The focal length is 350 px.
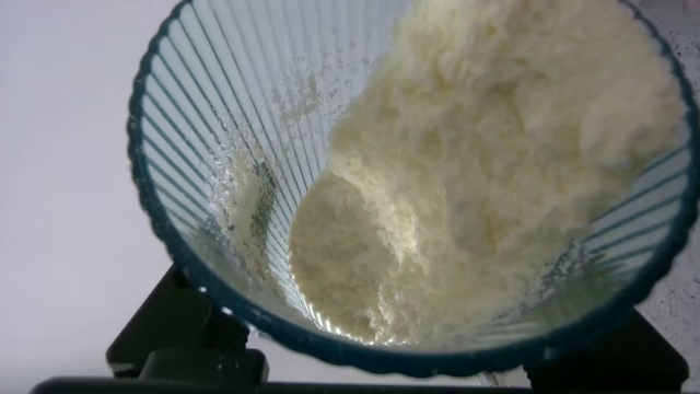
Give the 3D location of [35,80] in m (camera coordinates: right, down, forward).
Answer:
(-0.318, -0.119, 0.362)

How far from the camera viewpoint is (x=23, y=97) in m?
0.365

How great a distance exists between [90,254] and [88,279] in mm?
29

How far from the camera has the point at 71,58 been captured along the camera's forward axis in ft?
1.158

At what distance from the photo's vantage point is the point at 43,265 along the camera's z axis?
0.382 metres

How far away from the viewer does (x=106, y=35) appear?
0.344 meters

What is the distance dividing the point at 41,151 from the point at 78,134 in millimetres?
49

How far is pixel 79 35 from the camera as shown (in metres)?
0.349

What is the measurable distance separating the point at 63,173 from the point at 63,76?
0.099m

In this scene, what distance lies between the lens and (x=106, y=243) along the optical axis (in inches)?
14.61

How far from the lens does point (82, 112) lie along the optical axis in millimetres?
357

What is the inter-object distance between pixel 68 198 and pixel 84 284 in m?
0.094

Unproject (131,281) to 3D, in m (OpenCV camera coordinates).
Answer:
(-0.226, 0.092, 0.375)

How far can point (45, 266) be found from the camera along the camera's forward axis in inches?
15.04

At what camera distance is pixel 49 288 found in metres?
0.386

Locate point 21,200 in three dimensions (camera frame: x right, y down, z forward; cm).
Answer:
(-34.6, 0.6, 37.6)

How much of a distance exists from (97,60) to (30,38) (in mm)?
81

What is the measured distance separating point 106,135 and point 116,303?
0.596ft
